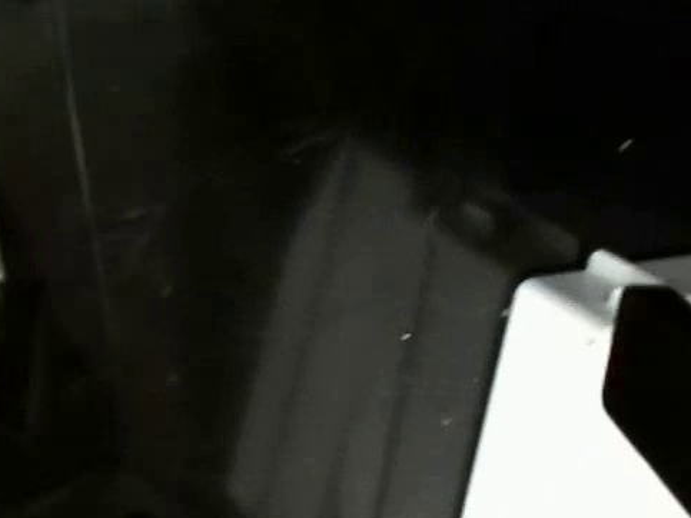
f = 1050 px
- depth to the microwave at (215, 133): 28 centimetres.
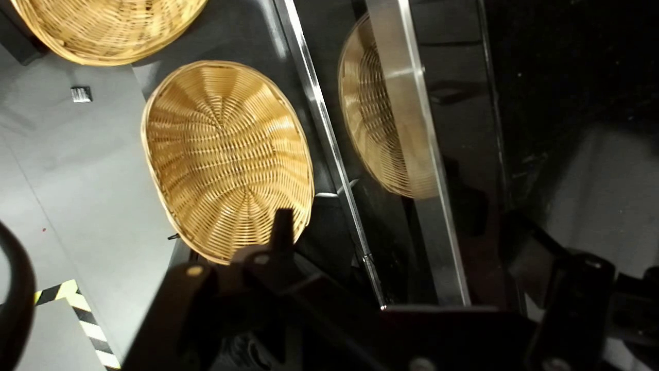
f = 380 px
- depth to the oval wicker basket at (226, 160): 45 centimetres.
